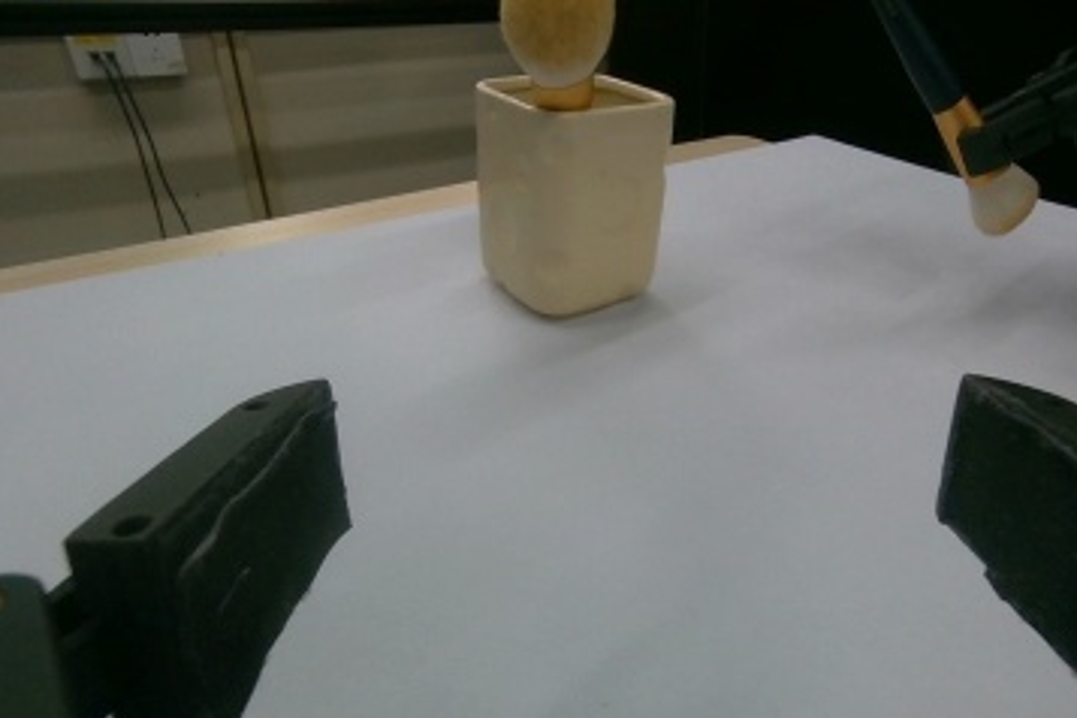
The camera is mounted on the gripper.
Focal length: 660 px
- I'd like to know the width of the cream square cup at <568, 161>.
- About 9.5 cm
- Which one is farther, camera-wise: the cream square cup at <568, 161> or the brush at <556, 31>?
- The cream square cup
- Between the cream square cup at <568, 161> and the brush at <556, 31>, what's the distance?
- About 6.3 cm
